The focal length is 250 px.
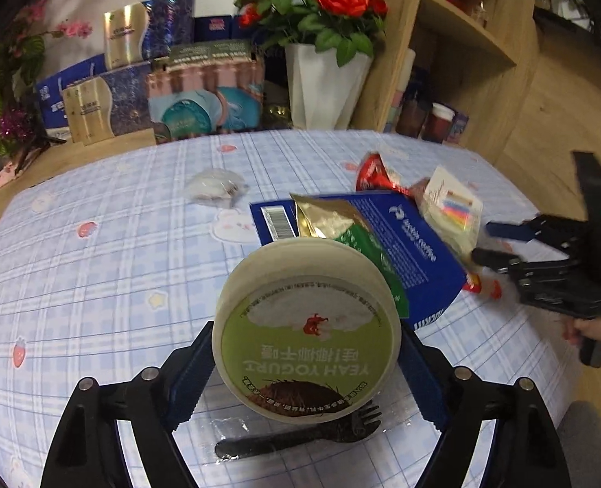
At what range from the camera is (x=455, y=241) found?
220 mm

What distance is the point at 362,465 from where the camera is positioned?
10.6 centimetres

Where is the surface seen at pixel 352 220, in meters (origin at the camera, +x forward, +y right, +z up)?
(0.162, 0.034, 0.016)

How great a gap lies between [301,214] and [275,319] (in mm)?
99

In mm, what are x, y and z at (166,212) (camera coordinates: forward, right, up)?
(235, -141, 35)

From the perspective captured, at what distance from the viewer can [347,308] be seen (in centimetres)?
8.5

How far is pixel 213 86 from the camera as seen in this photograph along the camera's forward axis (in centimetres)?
32.5

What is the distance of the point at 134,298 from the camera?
0.17 metres

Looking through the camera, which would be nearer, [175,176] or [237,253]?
[237,253]

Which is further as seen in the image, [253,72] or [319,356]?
[253,72]

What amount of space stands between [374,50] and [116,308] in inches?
22.92

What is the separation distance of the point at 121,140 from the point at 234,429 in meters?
0.57

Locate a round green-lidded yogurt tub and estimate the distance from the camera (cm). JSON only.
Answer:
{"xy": [307, 334], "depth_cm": 8.6}

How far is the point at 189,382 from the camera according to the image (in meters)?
0.07

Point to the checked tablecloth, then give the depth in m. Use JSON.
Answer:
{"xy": [103, 277], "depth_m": 0.171}

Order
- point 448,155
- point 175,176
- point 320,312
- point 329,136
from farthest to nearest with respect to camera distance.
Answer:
1. point 448,155
2. point 329,136
3. point 175,176
4. point 320,312

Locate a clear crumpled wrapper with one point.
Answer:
[215,186]

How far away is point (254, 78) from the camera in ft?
1.10

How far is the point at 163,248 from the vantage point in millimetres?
204

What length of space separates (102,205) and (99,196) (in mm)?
28
